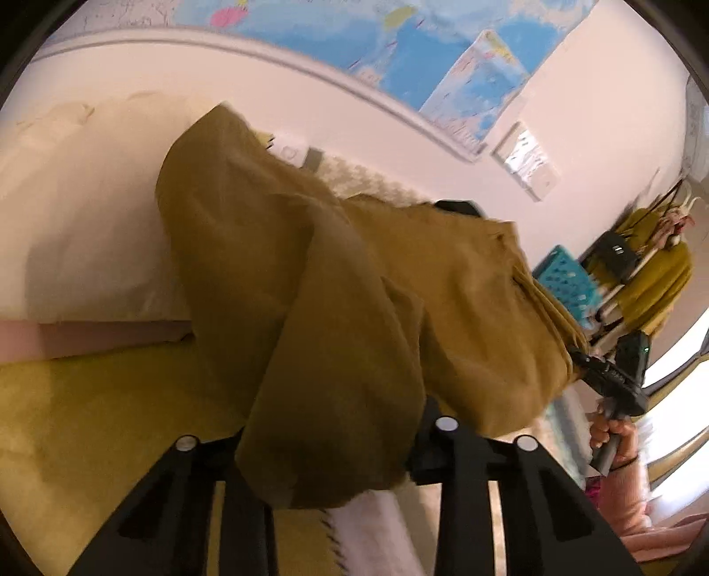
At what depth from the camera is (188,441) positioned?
6.6 cm

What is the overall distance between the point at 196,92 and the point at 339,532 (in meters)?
0.428

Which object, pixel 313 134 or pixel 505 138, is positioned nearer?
pixel 313 134

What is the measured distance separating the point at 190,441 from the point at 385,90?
1.285ft

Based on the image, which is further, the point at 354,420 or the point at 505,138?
the point at 505,138

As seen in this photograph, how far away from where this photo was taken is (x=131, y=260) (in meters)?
0.099

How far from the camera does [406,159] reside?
1.241ft

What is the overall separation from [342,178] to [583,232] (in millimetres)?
950

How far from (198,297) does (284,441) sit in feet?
0.189

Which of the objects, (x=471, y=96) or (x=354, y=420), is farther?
(x=471, y=96)

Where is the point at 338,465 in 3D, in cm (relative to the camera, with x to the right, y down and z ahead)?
(-0.5, 4.7, 6.9)

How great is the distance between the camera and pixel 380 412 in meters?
0.076

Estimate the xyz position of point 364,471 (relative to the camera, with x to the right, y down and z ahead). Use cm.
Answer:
(0.3, 5.0, 7.1)

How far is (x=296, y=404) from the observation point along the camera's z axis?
0.069 metres

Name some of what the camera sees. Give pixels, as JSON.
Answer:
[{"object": "mustard garment", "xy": [336, 310]}]

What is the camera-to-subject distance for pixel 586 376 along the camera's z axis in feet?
0.966

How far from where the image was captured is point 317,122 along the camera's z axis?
0.295 meters

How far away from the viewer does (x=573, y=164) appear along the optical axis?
0.446m
